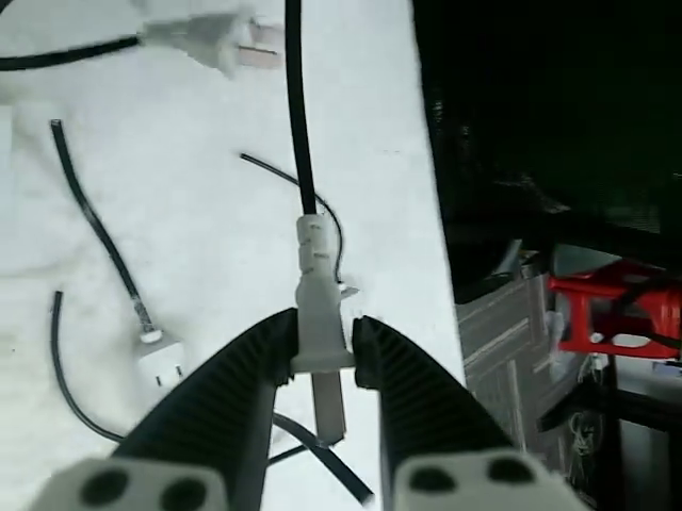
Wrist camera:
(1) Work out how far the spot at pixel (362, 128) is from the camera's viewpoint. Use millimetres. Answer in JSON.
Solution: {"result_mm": 371}
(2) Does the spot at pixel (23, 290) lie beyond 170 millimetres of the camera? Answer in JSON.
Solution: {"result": true}
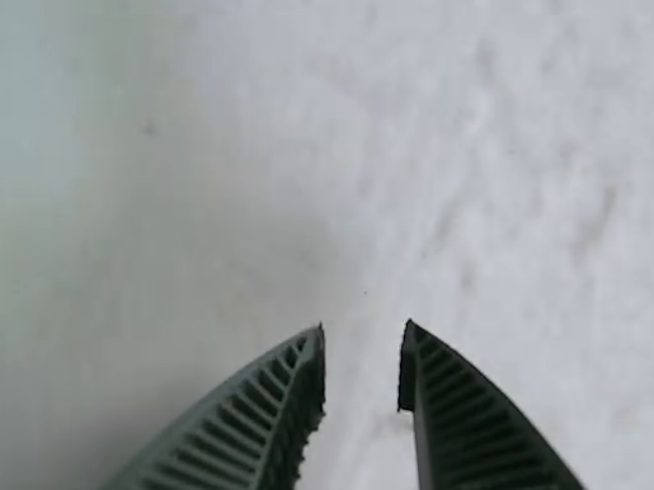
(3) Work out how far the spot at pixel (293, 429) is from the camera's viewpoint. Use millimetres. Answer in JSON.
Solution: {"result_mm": 102}
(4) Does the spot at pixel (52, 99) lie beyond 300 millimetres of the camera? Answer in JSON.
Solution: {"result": false}
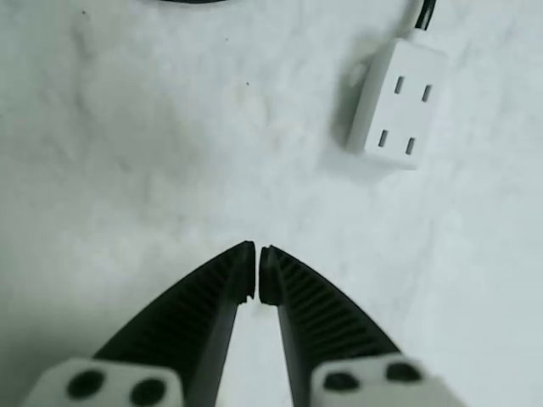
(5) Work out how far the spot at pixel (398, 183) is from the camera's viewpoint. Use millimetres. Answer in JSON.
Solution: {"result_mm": 182}
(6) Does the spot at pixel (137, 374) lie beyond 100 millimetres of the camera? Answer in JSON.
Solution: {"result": false}
